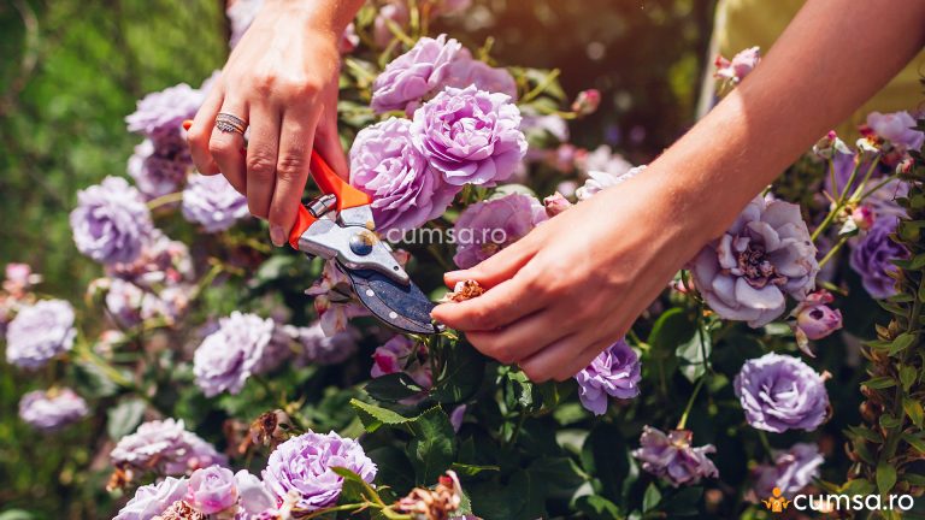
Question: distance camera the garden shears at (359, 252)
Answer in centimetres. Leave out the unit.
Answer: 73.2

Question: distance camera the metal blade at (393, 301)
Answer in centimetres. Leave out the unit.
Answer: 72.7

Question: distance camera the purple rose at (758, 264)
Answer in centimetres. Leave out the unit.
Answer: 70.4

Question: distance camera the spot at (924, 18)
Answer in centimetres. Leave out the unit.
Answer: 65.9

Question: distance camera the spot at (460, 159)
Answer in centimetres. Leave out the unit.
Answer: 72.8

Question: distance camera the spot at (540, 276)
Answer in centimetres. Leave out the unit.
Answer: 61.9

